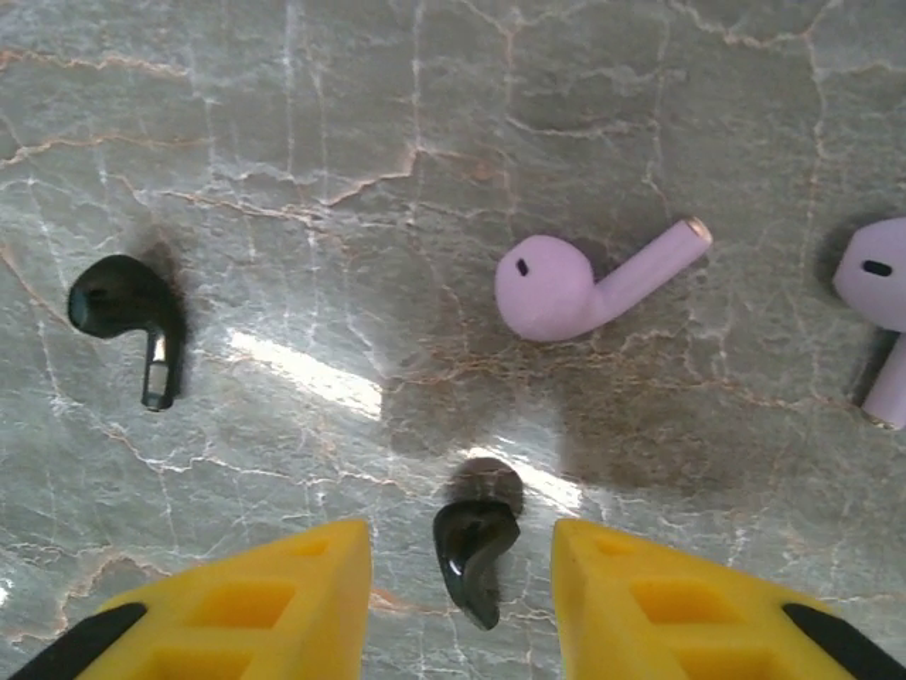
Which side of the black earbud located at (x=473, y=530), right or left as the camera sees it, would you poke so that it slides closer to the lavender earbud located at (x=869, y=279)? left
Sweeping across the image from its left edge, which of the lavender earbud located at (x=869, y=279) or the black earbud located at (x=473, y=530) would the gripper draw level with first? the black earbud
